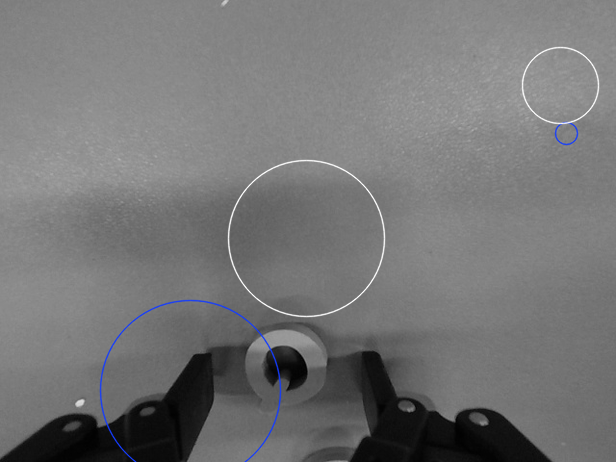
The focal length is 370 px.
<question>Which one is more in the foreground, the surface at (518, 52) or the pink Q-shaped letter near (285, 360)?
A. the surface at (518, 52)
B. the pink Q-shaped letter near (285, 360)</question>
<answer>A</answer>
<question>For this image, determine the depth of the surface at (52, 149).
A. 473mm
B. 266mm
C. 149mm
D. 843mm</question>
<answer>C</answer>
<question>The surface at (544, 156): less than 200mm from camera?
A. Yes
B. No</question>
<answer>A</answer>
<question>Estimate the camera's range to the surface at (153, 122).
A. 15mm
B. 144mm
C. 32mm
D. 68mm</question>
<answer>B</answer>
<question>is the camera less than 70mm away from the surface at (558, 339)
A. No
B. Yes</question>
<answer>A</answer>
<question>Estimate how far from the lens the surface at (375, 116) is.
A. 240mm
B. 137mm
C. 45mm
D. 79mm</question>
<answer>B</answer>
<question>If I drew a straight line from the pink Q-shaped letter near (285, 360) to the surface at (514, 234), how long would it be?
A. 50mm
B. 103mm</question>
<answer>B</answer>
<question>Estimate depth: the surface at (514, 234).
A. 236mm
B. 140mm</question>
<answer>B</answer>
